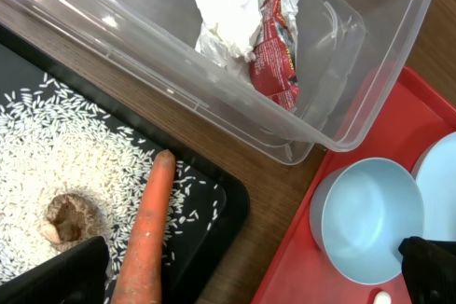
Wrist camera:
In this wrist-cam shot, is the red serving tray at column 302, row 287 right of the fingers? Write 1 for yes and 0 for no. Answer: 1
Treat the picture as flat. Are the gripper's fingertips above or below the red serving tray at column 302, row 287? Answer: Above.
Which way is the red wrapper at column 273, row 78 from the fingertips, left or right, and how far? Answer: Right 1.3 centimetres.
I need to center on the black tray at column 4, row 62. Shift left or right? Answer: Left.
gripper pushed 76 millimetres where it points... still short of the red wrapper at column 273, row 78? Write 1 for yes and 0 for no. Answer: 1
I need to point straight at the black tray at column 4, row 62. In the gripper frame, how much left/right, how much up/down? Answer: Left 19.4 centimetres, up 2.9 centimetres.
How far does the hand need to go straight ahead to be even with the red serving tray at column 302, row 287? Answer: 14.2 centimetres.
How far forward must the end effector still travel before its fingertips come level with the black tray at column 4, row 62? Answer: 16.2 centimetres.
